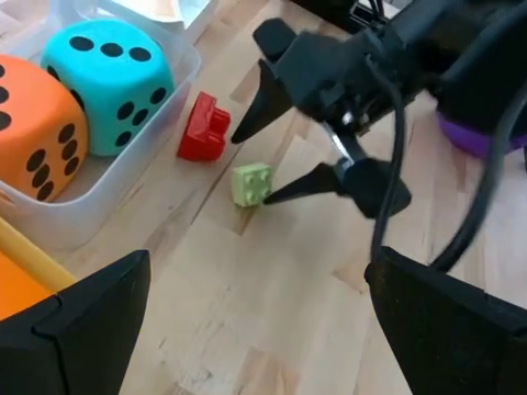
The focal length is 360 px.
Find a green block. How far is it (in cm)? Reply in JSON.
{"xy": [253, 175], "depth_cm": 32.5}
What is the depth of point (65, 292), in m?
0.076
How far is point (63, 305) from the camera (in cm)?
7.0
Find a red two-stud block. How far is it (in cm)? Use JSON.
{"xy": [202, 146], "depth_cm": 33.1}
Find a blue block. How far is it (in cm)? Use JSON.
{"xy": [104, 58], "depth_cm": 26.4}
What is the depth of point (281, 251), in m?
0.320
